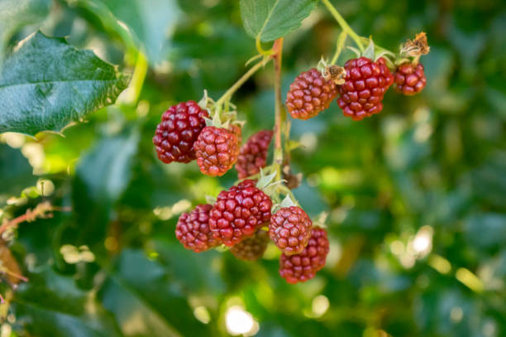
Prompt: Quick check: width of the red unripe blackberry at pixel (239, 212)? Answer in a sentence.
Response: The real width of the red unripe blackberry at pixel (239, 212) is roughly 0.018 m.

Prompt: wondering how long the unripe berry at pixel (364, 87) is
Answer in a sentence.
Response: The longest visible dimension of the unripe berry at pixel (364, 87) is 0.019 m.

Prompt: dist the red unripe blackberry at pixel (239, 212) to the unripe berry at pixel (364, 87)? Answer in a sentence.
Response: The distance separating the red unripe blackberry at pixel (239, 212) and the unripe berry at pixel (364, 87) is roughly 0.050 m.

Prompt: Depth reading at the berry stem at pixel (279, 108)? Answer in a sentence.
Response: The berry stem at pixel (279, 108) lies at roughly 0.219 m from the camera.

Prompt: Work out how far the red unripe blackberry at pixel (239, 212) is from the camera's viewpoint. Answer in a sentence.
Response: The estimated depth of the red unripe blackberry at pixel (239, 212) from the camera is 0.205 m.

